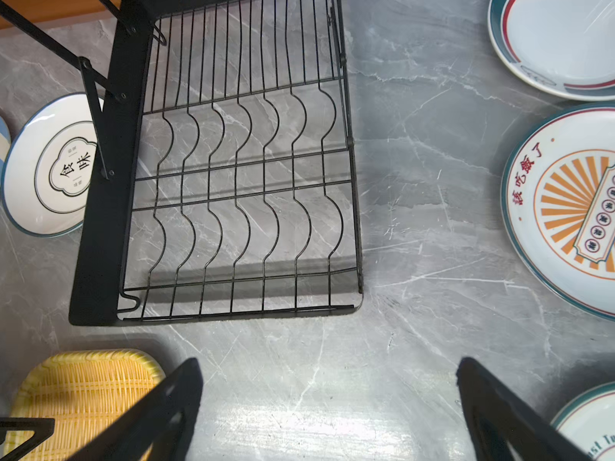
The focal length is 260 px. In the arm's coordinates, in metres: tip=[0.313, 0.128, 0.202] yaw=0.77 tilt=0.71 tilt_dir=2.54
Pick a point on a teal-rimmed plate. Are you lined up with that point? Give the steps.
Teal-rimmed plate: at (605, 186)
Spot straight below the gripper: (361, 319)
Gap right in the image ≈ 0.255 m
Gap up in the image ≈ 0.126 m
Image right, in the arm's axes = (cos(yaw), sin(yaw)) = (cos(0.77), sin(0.77)) = (0.718, 0.696)
Image up, in the arm's axes = (-sin(yaw), cos(yaw)) = (-0.696, 0.718)
Move = gap right × image right + gap up × image up = 0.255 × (0.718, 0.696) + 0.126 × (-0.696, 0.718) = (0.095, 0.268) m
Goal = tip + move = (0.313, 0.128) + (0.095, 0.268) = (0.408, 0.396) m
Distance to move = √(0.095² + 0.268²) = 0.284 m
Lined up (within 0.02 m)? 0.284 ≥ 0.02, so no
